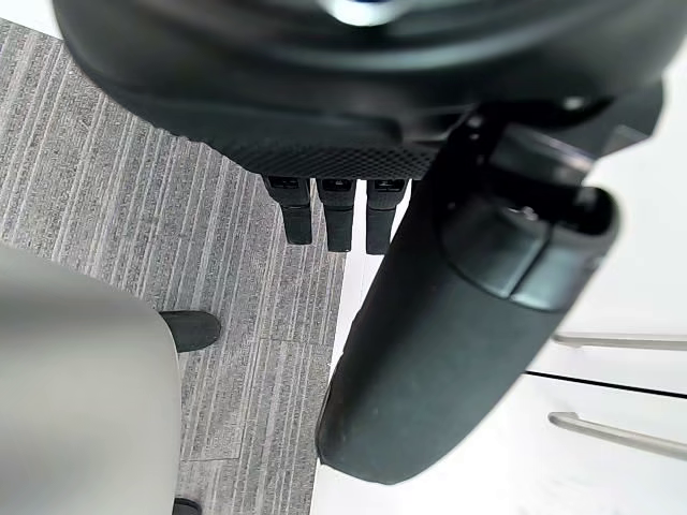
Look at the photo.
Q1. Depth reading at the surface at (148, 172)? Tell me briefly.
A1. Somewhere near 57.6 centimeters.

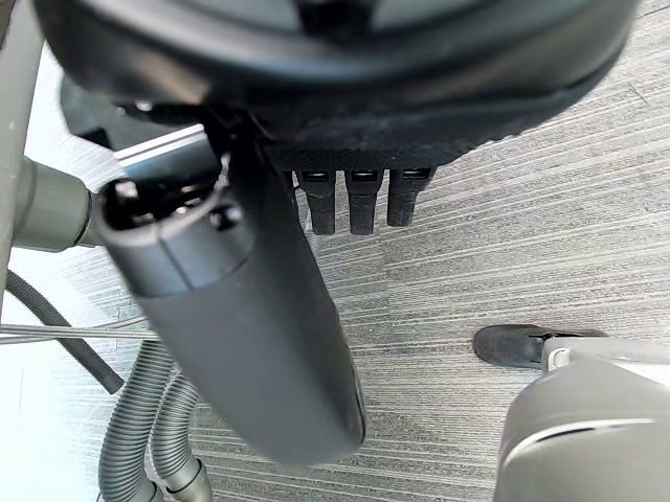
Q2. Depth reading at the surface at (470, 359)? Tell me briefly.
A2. Somewhere near 56.8 centimeters.

